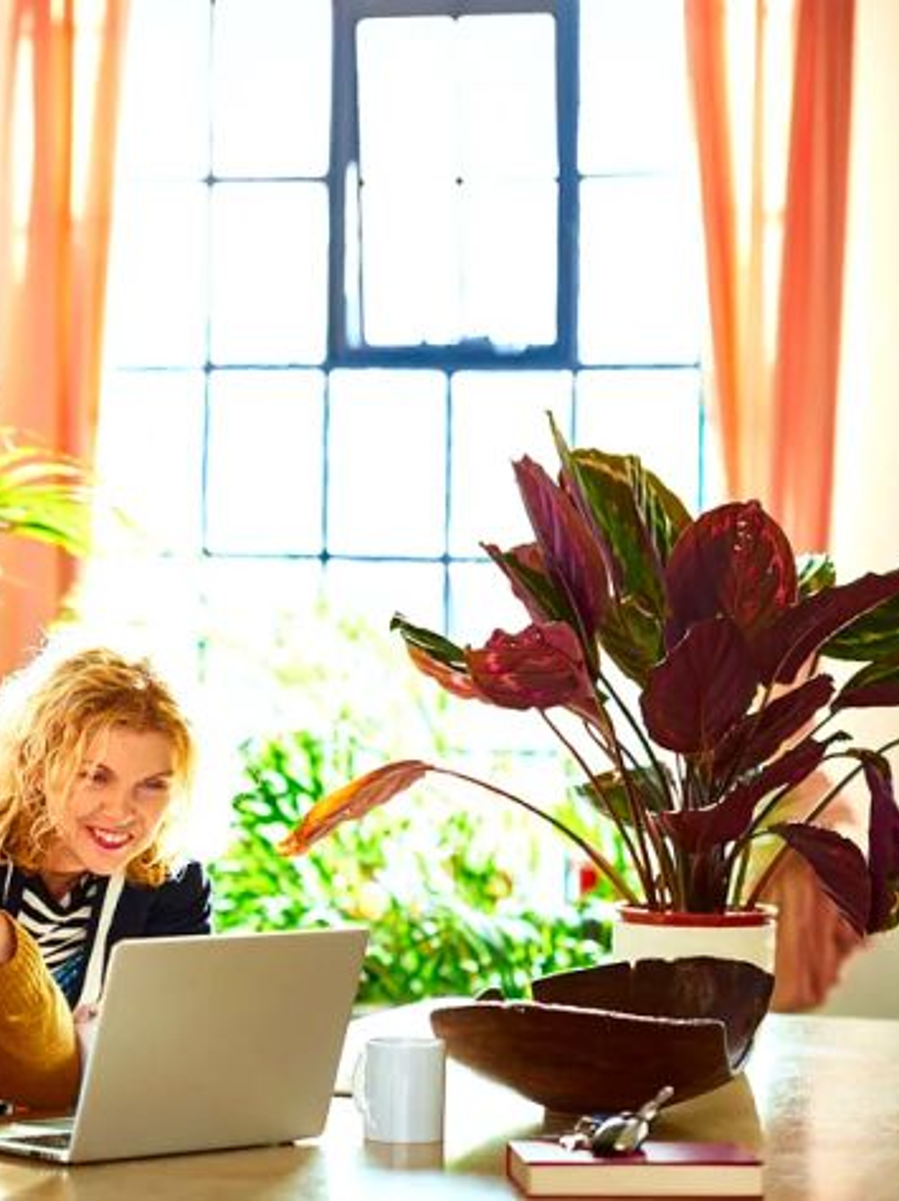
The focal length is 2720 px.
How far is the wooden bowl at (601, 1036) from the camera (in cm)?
289.6
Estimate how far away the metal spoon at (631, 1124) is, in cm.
265.6
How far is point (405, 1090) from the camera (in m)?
2.885
